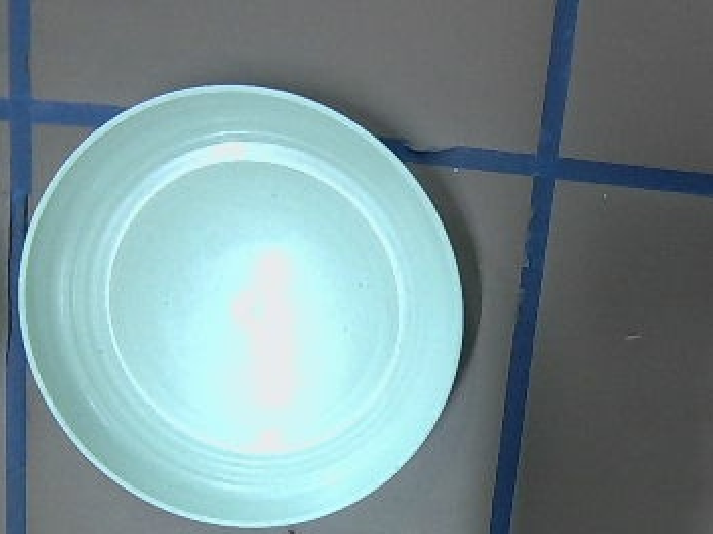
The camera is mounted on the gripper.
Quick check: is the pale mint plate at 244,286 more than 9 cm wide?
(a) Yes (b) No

(a) Yes

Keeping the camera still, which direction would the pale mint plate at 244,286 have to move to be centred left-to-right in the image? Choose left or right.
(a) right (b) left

(a) right

